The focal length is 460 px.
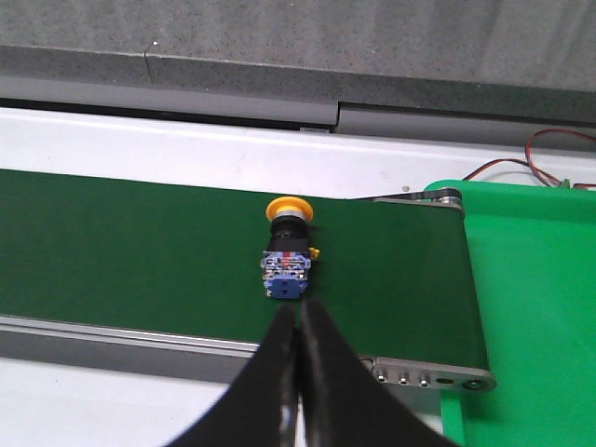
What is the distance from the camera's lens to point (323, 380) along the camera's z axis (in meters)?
0.077

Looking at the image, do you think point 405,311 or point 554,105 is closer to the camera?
point 405,311

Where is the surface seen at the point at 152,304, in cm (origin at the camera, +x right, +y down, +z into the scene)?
(-10.4, 6.7, 33.7)

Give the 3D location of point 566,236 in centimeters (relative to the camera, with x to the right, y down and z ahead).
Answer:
(27.8, 2.4, 47.3)

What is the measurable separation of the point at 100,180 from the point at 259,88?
21.4cm

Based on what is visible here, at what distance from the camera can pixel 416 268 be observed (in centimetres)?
36.2

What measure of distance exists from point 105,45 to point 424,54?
1.221 ft

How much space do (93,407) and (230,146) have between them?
12.80 inches

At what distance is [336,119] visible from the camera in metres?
0.599

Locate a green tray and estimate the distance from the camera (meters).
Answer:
(531, 298), 0.422 meters

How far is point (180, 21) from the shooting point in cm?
58.4

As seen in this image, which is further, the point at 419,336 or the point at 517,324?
the point at 517,324

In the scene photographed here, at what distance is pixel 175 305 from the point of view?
13.24 inches

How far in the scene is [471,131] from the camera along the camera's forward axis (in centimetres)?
56.8

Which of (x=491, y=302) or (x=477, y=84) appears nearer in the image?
(x=491, y=302)

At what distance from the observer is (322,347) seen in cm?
8.8

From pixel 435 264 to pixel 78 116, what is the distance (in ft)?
1.609

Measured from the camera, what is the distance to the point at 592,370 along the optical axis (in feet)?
1.227
